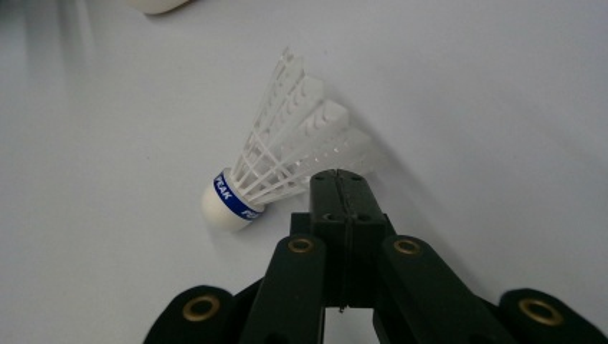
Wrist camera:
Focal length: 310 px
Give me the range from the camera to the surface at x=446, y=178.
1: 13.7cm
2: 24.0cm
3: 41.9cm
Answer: 1
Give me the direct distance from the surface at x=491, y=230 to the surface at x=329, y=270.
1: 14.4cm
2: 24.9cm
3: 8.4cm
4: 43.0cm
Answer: 3
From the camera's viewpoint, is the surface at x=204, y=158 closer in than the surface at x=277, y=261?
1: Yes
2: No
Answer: 2
